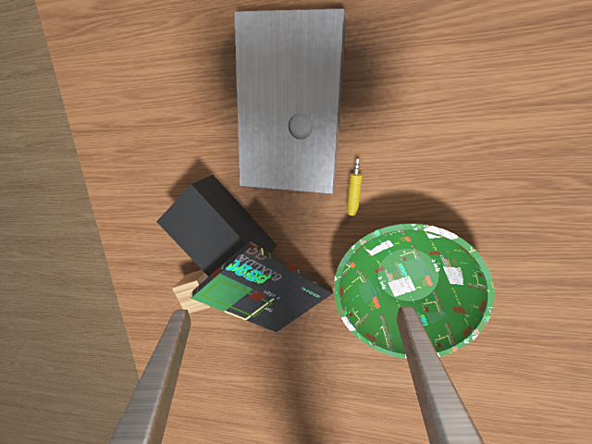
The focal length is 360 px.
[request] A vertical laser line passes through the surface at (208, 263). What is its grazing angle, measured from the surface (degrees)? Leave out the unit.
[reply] 90
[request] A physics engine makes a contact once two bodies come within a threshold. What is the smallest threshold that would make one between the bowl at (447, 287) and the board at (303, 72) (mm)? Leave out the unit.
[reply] 46
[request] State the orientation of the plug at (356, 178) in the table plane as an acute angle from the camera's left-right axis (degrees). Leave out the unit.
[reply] 87
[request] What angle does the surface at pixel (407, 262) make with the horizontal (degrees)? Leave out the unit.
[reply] 0
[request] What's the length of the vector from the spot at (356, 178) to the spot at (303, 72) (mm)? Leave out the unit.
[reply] 95
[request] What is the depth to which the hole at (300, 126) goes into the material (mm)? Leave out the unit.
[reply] 6
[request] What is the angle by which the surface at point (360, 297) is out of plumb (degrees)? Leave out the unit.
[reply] 43
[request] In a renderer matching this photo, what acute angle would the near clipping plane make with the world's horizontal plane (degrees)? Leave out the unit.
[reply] 24
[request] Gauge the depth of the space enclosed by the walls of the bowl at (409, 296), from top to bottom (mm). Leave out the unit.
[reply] 37
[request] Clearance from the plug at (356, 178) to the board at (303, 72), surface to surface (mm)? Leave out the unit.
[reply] 12
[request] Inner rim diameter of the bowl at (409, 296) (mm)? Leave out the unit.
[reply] 117
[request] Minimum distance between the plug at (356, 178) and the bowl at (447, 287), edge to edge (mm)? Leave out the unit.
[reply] 28
